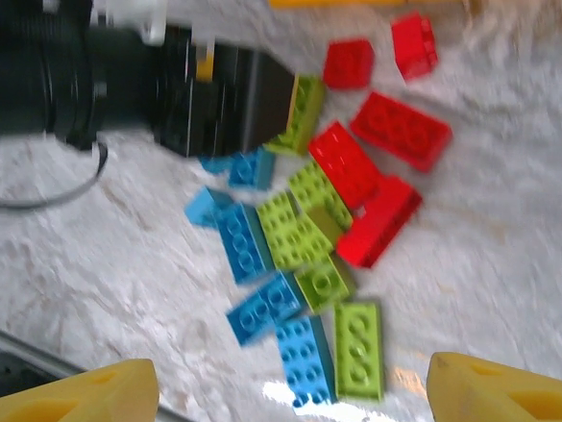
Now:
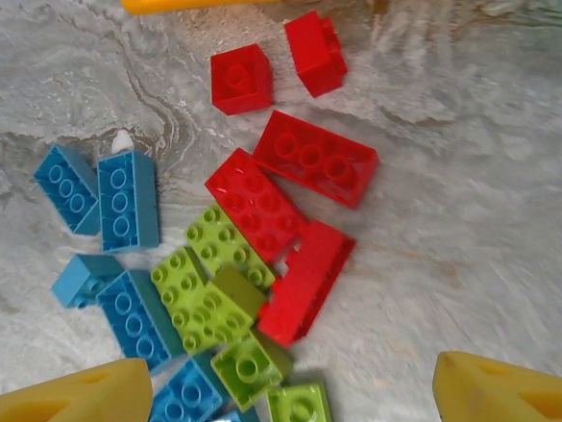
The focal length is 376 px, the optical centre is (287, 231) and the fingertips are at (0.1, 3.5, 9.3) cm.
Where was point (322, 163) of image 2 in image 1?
[404, 134]
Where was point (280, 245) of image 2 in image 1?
[360, 195]
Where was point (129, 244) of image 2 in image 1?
[247, 183]
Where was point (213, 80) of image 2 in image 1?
[327, 62]
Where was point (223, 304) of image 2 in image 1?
[311, 228]
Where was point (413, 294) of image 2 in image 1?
[464, 246]
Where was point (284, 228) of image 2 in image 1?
[365, 182]
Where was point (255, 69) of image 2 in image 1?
[360, 56]
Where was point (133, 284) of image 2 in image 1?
[244, 213]
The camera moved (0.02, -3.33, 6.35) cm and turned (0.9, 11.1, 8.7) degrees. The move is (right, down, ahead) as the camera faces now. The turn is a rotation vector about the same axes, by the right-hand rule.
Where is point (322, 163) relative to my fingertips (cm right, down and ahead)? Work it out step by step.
In image 1: (404, 134)
Lens distortion: small
Corrected for the turn = (404, 134) rotated by (-0.9, -11.1, -8.7) degrees = (313, 133)
Parallax in y = 133 - 163 = -30 px
Pixels from centre = 133 - 231 = -98 px
Depth = (focal length * move down - pixels from centre * move ahead) / parallax = (376 * (-3.33) - (-98) * 6.35) / (-30) = (-1252.08 - (-622.3)) / (-30) = -629.78 / (-30) = 21.0 cm
Right of the camera = (x - centre x) * depth / focal length = (322 - 287) * 21.0 / 376 = 2.0 cm
Down from the camera = (y - centre y) * depth / focal length = (163 - 231) * 21.0 / 376 = -3.8 cm
From the fingertips = (right, down, depth) - fingertips = (2.0, -3.8, 21.0) - (0.1, 3.5, 9.3) = (1.9, -7.3, 11.7) cm
Between the fingers? no
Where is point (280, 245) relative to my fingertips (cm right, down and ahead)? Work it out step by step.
In image 1: (360, 195)
Lens distortion: small
Corrected for the turn = (360, 195) rotated by (-0.9, -11.1, -8.7) degrees = (281, 197)
Parallax in y = 197 - 245 = -48 px
Pixels from centre = 197 - 231 = -34 px
Depth = (focal length * move down - pixels from centre * move ahead) / parallax = (376 * (-3.33) - (-34) * 6.35) / (-48) = (-1252.08 - (-215.9)) / (-48) = -1036.18 / (-48) = 21.6 cm
Right of the camera = (x - centre x) * depth / focal length = (280 - 287) * 21.6 / 376 = -0.4 cm
Down from the camera = (y - centre y) * depth / focal length = (245 - 231) * 21.6 / 376 = 0.8 cm
From the fingertips = (right, down, depth) - fingertips = (-0.4, 0.8, 21.6) - (0.1, 3.5, 9.3) = (-0.5, -2.7, 12.3) cm
Between the fingers? no
